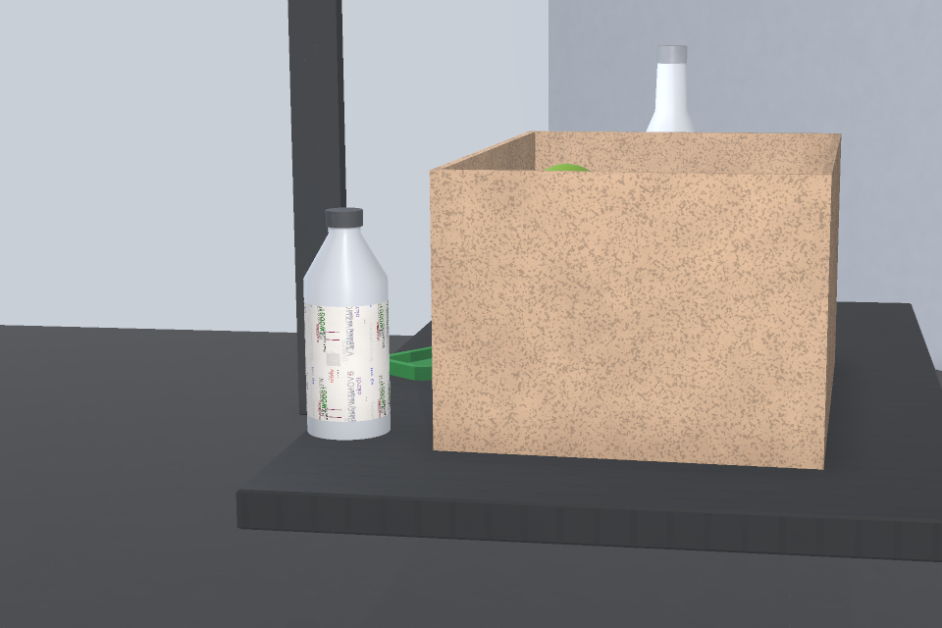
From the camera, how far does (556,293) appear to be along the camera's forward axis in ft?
4.322

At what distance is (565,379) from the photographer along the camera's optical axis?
1328mm

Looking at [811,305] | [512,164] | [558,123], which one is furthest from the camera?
[558,123]

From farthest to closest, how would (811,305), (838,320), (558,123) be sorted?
(558,123) → (838,320) → (811,305)

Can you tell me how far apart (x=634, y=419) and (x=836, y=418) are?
224mm

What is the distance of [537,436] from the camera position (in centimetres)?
134.1

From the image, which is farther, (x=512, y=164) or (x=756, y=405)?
(x=512, y=164)

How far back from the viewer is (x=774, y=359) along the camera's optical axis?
1.289 meters

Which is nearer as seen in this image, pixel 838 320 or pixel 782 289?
pixel 782 289

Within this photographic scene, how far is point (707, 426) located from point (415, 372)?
15.03 inches

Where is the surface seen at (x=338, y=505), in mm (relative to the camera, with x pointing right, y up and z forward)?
(-95, -137, 1245)

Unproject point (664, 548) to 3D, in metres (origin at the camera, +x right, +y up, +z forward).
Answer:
(0.135, -0.163, 1.207)

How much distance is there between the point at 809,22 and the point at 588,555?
9.102 feet

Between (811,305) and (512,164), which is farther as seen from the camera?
(512,164)

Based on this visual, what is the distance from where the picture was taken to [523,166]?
5.402 ft

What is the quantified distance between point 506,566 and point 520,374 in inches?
95.54

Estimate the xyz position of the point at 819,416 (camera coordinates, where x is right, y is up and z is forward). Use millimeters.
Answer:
(259, -76, 1289)

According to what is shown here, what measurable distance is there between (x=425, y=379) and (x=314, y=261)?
0.253m

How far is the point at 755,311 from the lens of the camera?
1.286 metres

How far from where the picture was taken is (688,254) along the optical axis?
1.290 meters

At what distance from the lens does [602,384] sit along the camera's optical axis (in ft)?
4.337

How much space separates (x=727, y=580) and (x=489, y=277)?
7.914 ft

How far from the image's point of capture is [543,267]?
1316 millimetres
